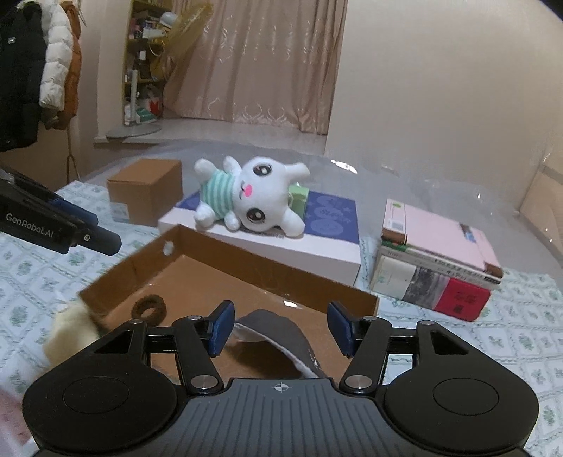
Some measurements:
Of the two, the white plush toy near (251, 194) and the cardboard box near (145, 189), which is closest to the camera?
the white plush toy

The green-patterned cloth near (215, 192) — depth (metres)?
0.42 m

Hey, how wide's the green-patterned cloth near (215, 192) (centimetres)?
6 cm

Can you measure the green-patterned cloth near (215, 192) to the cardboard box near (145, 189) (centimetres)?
18 cm

